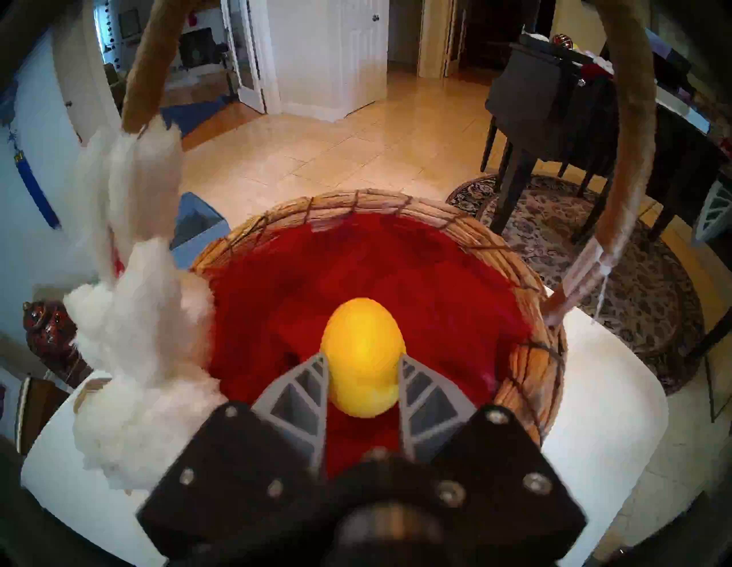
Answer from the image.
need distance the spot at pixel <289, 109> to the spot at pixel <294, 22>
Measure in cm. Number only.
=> 88.3
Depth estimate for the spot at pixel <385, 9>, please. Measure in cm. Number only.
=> 246.1
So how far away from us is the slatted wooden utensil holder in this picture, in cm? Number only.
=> No slatted wooden utensil holder in this image
